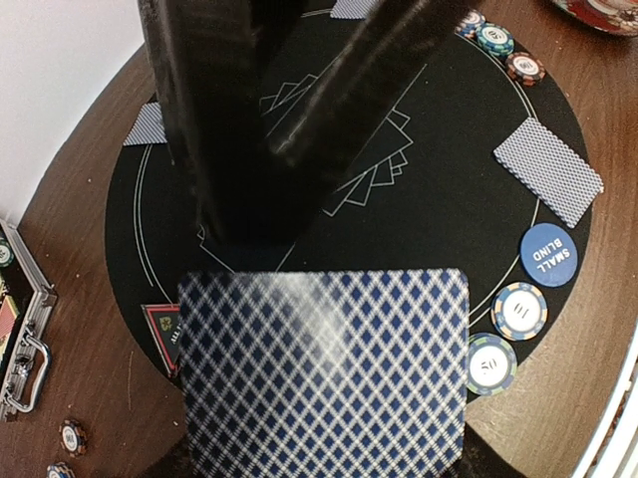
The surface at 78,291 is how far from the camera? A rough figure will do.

Depth: 29 cm.

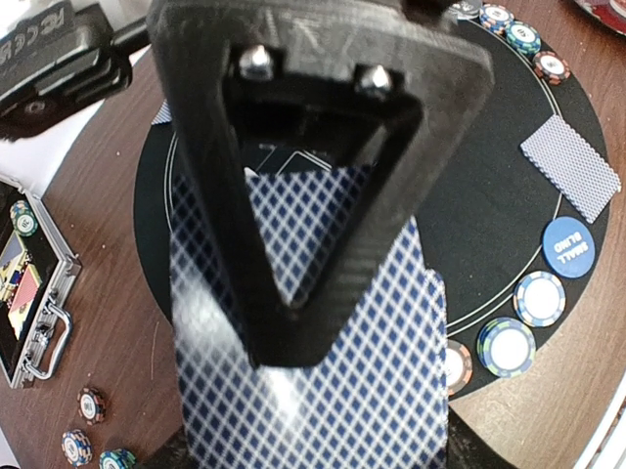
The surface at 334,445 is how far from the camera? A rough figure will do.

Depth: 6 cm.

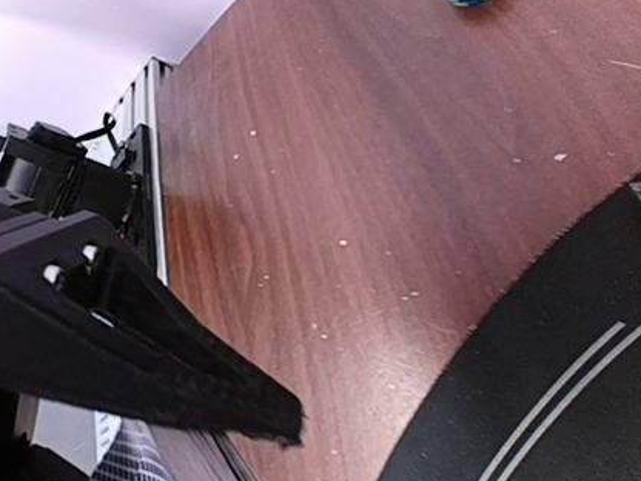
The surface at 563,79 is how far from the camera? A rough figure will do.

Depth: 22 cm.

